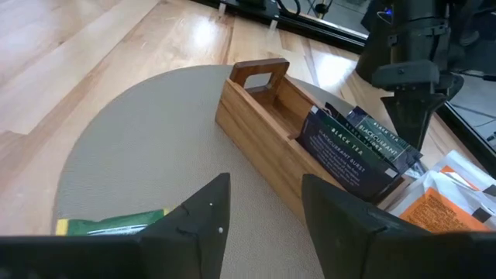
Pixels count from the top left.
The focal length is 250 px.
Needed: the hand-frame displacement taking the fingertips to the green packet at <128, 224>. Report lengths in inches. No need to be exact. Answer in JSON. Positive means right and down and forward.
Answer: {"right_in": -3, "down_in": 2, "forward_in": 1}
How far forward must the end effector still travel before its fingertips come level with the wooden tray at <262, 111> in inches? No need to be exact. Answer in JSON.
Answer: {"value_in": 4}
